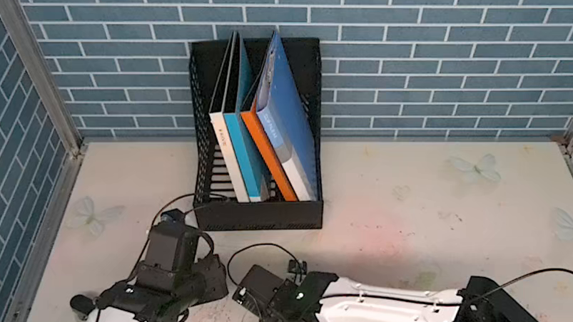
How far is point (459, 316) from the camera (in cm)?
53.9
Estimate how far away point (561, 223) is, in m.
1.100
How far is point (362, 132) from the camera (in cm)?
126.6
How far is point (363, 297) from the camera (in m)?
0.618
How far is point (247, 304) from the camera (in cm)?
73.7
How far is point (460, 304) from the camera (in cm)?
54.4
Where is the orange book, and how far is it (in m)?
(287, 195), 1.013 m
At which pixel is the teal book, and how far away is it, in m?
(245, 142), 0.898 m
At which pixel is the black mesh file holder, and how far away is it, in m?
(214, 202), 1.124 m
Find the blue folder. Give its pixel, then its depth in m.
(282, 119), 0.903 m
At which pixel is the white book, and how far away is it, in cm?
(221, 125), 86.2 cm
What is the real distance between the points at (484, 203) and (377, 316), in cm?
63.4
